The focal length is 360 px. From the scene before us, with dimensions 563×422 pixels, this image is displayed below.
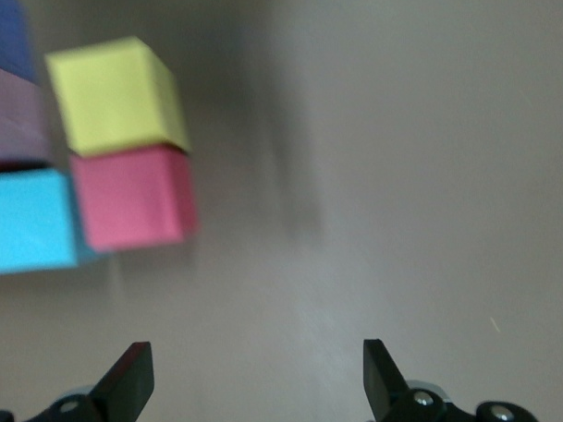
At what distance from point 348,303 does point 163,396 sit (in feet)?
0.575

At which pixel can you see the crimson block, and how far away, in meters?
(131, 197), 0.240 meters

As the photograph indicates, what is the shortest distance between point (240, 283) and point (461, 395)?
0.217 meters

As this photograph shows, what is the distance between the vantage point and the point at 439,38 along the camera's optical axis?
0.290 m

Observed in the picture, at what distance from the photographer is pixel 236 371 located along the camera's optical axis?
0.299 metres

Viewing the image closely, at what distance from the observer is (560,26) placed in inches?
11.53

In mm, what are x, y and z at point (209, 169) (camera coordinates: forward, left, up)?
(290, 58, 34)

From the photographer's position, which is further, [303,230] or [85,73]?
[303,230]

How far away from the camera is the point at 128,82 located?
0.233m

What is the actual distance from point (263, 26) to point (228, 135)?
91 millimetres

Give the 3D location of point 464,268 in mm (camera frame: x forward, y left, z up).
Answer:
(301, -155, -49)

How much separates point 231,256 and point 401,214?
0.475ft

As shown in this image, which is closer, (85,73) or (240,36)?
(85,73)

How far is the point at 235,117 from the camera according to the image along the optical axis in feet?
0.945

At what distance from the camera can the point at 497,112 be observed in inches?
11.61

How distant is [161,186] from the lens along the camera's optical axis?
241 mm

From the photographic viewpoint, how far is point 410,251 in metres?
0.299
